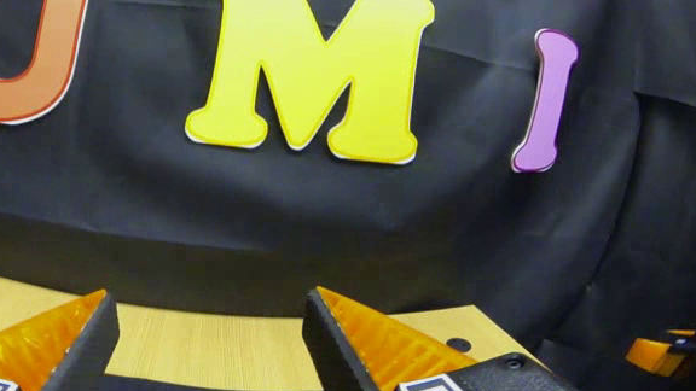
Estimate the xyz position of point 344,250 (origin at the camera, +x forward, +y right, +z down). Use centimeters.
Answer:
(60.5, -0.2, 9.7)

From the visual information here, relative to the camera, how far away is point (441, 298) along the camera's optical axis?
0.758 meters

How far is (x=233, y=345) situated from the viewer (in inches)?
21.75

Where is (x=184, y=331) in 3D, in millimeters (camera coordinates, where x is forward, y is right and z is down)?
(546, -241, 257)

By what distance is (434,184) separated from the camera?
618 millimetres

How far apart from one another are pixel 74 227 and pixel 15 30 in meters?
0.346

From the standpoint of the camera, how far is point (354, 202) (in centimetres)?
57.4

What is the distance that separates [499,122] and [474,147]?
0.242 ft

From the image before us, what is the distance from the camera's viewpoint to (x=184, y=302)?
1.890 ft

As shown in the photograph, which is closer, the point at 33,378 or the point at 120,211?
the point at 33,378

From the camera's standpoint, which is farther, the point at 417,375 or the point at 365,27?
the point at 365,27

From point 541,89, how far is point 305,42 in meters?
0.460

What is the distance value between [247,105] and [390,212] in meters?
0.286

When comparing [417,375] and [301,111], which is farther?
[301,111]

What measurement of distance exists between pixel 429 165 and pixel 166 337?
0.505 meters

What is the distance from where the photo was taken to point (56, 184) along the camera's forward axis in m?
0.422

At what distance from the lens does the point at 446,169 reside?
61.8 cm

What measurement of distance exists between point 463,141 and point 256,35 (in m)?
0.373

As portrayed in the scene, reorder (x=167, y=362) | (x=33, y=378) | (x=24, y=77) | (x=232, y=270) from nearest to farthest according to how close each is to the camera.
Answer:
(x=33, y=378), (x=24, y=77), (x=167, y=362), (x=232, y=270)

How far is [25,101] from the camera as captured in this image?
0.374 metres

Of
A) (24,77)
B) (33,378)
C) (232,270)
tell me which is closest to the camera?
(33,378)

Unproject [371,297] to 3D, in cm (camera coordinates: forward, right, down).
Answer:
(68.5, 5.2, 20.9)

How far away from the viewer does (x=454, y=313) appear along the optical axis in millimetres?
773
